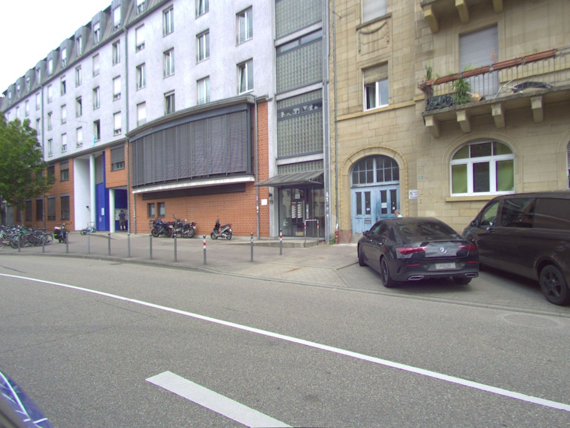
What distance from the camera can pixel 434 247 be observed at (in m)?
6.64

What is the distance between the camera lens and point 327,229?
1584 centimetres

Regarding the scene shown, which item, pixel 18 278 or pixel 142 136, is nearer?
pixel 18 278

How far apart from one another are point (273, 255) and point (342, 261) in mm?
2793

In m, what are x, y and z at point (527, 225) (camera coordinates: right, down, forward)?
(4.53, 0.21, 6.54)

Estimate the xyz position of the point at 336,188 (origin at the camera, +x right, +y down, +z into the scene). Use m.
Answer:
(2.29, -1.12, 15.77)

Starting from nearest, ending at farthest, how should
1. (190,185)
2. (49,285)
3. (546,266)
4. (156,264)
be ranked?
(546,266) < (49,285) < (156,264) < (190,185)

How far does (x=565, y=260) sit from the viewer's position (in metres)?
5.48

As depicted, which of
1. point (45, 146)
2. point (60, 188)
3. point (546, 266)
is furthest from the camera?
point (45, 146)

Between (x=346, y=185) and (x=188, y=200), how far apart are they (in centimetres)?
1141

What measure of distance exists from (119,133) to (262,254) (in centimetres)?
2136

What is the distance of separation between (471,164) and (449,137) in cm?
116

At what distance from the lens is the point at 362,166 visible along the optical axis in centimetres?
1708

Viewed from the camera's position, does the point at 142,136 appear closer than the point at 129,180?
Yes

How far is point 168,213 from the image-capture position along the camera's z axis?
24.1 m

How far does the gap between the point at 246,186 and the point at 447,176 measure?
34.1 ft

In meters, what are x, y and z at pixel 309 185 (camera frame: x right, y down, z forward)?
(1.20, -1.33, 17.06)

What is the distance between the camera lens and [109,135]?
29497 millimetres

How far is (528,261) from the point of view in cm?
666

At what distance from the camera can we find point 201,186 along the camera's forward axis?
71.9 feet

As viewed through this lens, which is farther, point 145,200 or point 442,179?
point 145,200

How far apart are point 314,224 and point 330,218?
1.20m

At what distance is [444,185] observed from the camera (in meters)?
12.4
